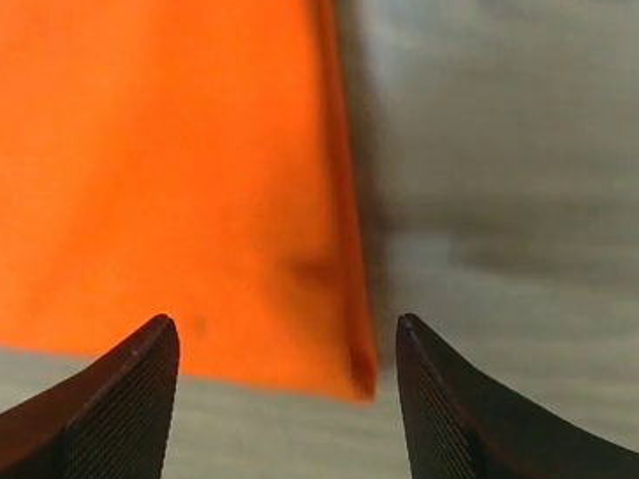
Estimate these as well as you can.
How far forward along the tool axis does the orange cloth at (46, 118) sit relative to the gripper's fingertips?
Close to 0.060 meters.
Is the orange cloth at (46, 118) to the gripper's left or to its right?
Should be left.
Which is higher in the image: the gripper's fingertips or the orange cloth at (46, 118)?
In the image, the orange cloth at (46, 118) appears higher than the gripper's fingertips.
